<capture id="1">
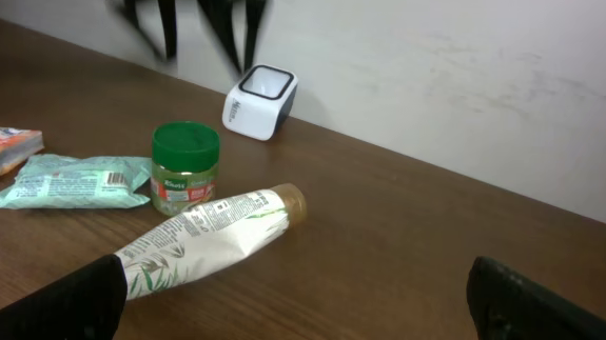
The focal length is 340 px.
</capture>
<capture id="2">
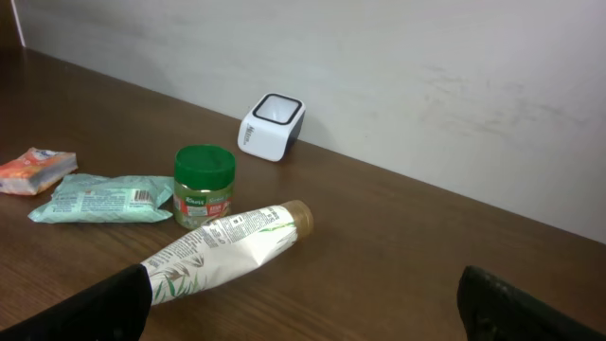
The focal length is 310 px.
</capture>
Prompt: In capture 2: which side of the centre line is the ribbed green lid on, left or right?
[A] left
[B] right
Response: A

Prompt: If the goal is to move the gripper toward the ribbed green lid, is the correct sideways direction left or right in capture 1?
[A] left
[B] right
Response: A

